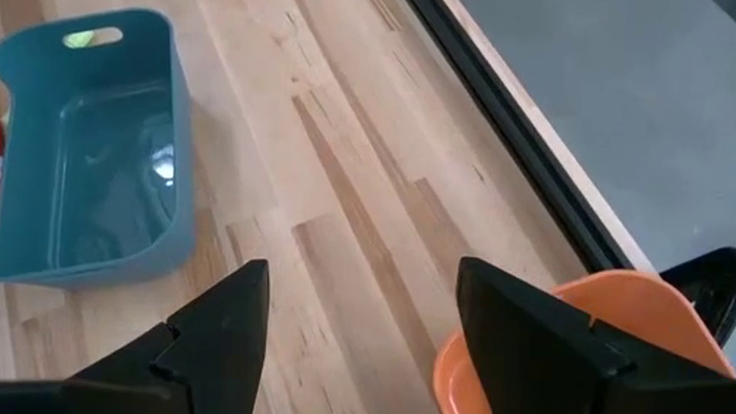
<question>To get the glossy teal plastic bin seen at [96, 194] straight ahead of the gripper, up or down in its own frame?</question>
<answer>down</answer>
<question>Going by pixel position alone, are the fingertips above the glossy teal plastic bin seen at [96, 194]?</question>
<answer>no</answer>
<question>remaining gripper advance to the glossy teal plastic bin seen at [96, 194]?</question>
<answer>274 millimetres</answer>
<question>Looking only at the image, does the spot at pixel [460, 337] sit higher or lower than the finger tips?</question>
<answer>lower</answer>
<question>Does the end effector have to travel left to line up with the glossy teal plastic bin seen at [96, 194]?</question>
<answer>yes</answer>
